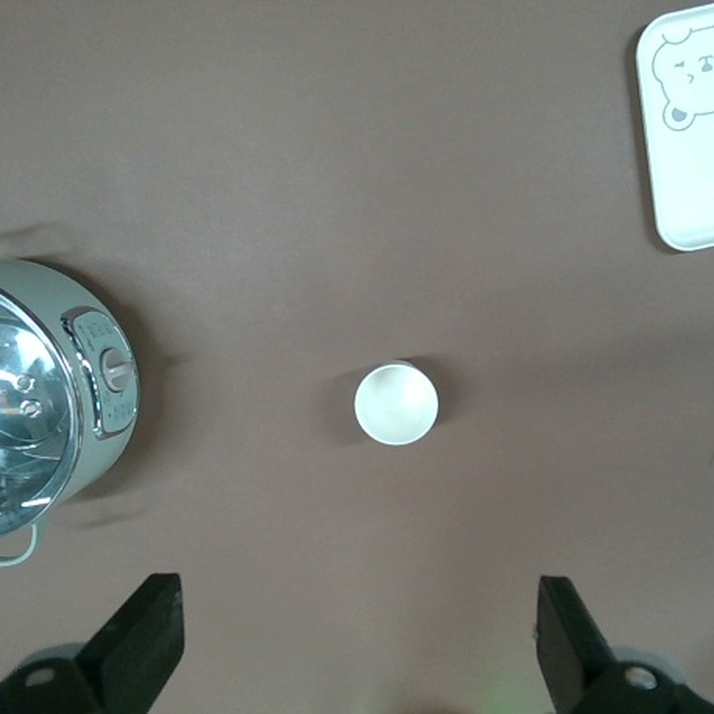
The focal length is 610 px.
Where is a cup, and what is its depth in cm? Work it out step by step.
Pixel: (398, 396)
Endpoints: (367, 434), (425, 375)
Apparent span = sqrt((425 - 367)^2 + (434 - 375)^2) = 83 px
Real span: about 7.7 cm
Distance = focal length * real span / apparent span = 610 * 7.7 / 83 = 56.6 cm
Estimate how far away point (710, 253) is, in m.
0.614
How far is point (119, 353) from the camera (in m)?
0.566
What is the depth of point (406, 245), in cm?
61.1
